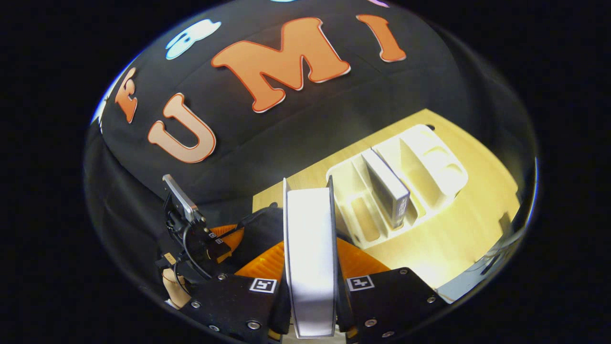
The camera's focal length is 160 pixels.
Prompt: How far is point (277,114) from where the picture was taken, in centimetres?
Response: 48.1 centimetres

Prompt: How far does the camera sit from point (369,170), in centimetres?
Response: 35.2 centimetres

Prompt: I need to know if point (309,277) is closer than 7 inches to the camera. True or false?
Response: true

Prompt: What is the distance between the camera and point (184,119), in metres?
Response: 0.378 metres

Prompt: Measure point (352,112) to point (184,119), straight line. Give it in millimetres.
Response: 645 millimetres

